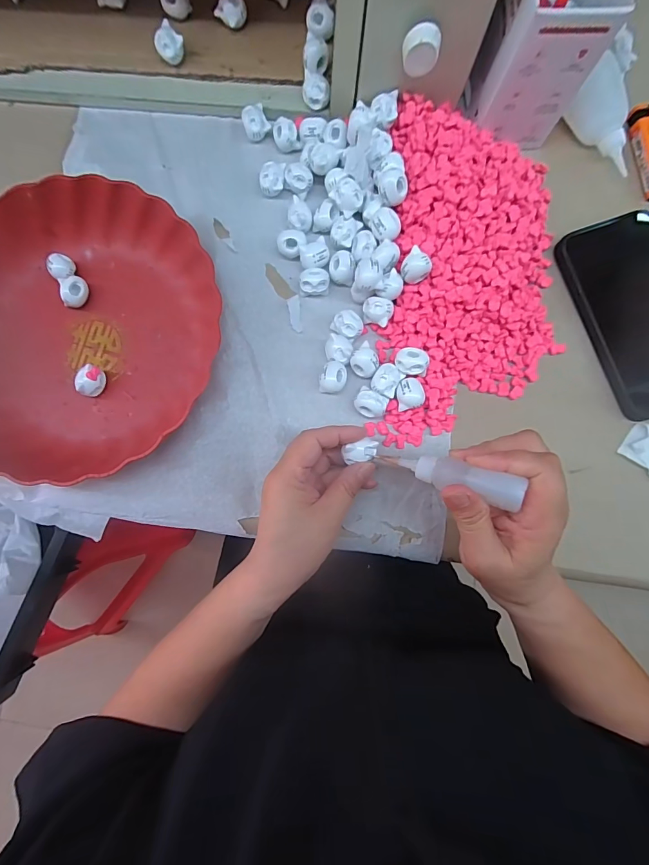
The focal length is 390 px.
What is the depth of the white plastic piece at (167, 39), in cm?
34.5
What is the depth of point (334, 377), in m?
0.310
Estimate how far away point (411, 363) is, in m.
0.300
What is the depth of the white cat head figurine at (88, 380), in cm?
32.8
